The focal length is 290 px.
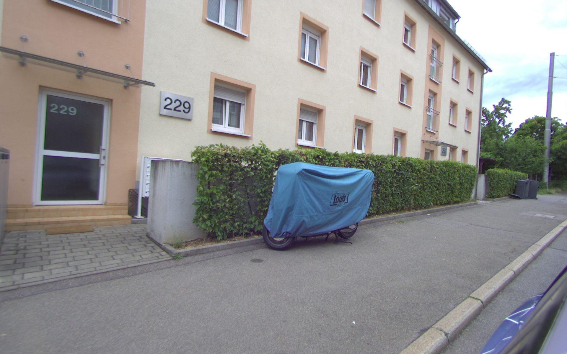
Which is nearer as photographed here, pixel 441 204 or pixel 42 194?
pixel 42 194

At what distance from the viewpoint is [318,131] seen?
10215 mm

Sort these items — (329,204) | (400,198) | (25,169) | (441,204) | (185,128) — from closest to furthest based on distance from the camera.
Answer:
(329,204), (25,169), (185,128), (400,198), (441,204)

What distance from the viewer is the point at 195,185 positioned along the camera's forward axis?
4.53m

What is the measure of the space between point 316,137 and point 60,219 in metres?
7.49

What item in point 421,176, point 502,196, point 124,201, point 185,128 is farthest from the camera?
point 502,196

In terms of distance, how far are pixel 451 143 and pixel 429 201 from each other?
9.86 m

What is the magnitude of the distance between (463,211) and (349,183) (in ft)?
23.0

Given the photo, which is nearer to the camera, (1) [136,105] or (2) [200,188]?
(2) [200,188]

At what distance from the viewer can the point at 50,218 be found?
509cm

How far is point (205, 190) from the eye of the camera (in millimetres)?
4421

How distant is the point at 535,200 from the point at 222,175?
56.1 ft

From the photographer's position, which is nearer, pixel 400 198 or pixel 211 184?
pixel 211 184

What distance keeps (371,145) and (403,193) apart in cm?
398

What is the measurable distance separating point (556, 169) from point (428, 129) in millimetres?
21146

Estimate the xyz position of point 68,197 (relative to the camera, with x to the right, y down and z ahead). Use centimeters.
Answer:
(-406, 44, 564)

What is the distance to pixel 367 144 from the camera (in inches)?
478

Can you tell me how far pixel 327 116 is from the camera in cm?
1012

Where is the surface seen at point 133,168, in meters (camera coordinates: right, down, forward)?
(-3.11, -0.10, 6.23)

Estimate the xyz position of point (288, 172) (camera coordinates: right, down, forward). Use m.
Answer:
(0.14, -0.02, 4.68)

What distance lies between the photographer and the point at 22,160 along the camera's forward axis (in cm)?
507

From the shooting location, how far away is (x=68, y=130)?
5.62 metres

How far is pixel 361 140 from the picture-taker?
12.4 m
